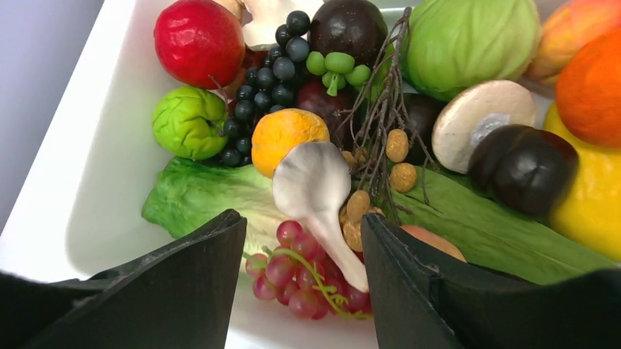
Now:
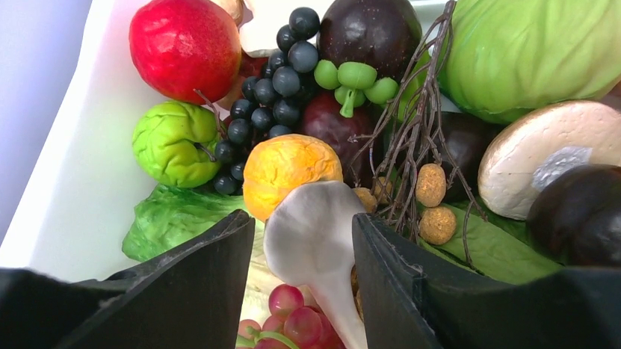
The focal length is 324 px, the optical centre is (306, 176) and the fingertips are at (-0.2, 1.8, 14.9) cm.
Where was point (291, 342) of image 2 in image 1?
[297, 254]
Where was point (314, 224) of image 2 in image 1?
[310, 171]
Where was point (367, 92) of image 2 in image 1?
[347, 76]
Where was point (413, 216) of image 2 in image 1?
[384, 170]
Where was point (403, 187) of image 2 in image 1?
[376, 147]
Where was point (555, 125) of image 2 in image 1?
[482, 96]
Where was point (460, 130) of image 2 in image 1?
[418, 105]
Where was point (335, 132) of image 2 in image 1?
[323, 110]
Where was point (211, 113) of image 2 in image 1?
[219, 98]
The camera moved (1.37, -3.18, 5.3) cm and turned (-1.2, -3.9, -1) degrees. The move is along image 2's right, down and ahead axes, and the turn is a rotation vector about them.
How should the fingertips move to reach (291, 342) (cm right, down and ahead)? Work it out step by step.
In image 1: (297, 254)
Lens distortion: small
Without the rotation = (297, 254) rotated by (1.2, 3.9, 1) degrees = (318, 247)
Shift in y = 247 - 342 = -95 px
Pixels from centre = 247 - 176 = 71 px
Depth = (focal length * move down - pixels from centre * move ahead) / shift = (324 * (-3.18) - 71 * 5.3) / (-95) = (-1030.32 - 376.3) / (-95) = -1406.62 / (-95) = 14.8 cm
Right of the camera = (x - centre x) * depth / focal length = (291 - 306) * 14.8 / 324 = -0.7 cm
Down from the camera = (y - centre y) * depth / focal length = (342 - 176) * 14.8 / 324 = 7.6 cm
Offset = (right, down, depth) - fingertips = (-0.7, 7.6, 14.8) - (-0.2, 1.8, 14.9) = (-0.5, 5.8, -0.1) cm
Is that point where the fingertips would close? no
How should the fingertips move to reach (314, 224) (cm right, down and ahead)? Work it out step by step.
In image 1: (310, 171)
Lens distortion: small
Without the rotation = (310, 171) rotated by (1.2, 3.9, 1) degrees = (332, 164)
Shift in y = 164 - 224 = -60 px
Pixels from centre = 164 - 176 = -12 px
Depth = (focal length * move down - pixels from centre * move ahead) / shift = (324 * (-3.18) - (-12) * 5.3) / (-60) = (-1030.32 - (-63.6)) / (-60) = -966.72 / (-60) = 16.1 cm
Right of the camera = (x - centre x) * depth / focal length = (314 - 306) * 16.1 / 324 = 0.4 cm
Down from the camera = (y - centre y) * depth / focal length = (224 - 176) * 16.1 / 324 = 2.4 cm
Offset = (right, down, depth) - fingertips = (0.4, 2.4, 16.1) - (-0.2, 1.8, 14.9) = (0.6, 0.6, 1.2) cm
Is that point where the fingertips would close? maybe
